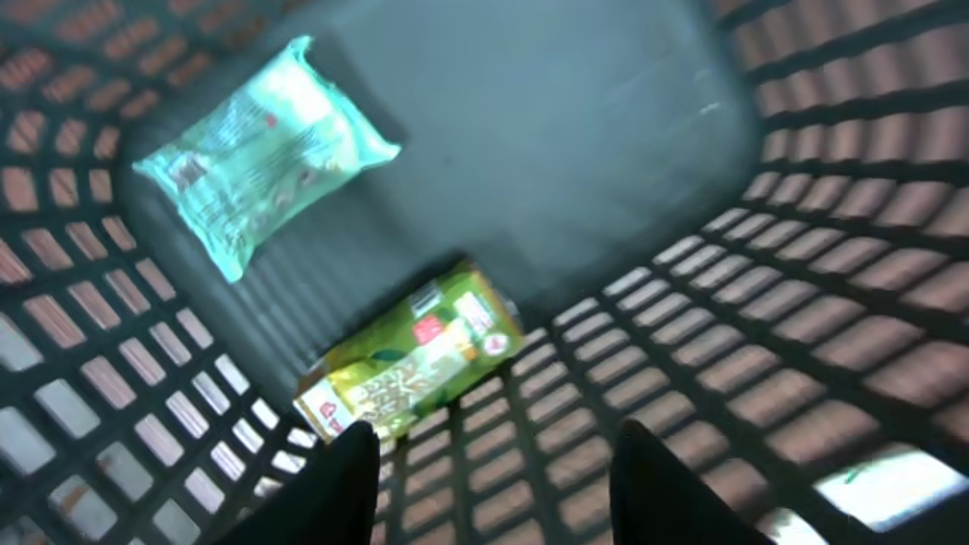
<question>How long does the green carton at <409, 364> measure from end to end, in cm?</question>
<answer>about 13.2 cm</answer>
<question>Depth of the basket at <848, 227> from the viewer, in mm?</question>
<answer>about 220 mm</answer>
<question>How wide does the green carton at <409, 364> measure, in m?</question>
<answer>about 0.065 m</answer>
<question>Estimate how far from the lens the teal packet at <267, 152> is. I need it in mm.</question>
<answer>about 267 mm</answer>
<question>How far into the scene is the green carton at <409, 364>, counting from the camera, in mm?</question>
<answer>about 279 mm</answer>
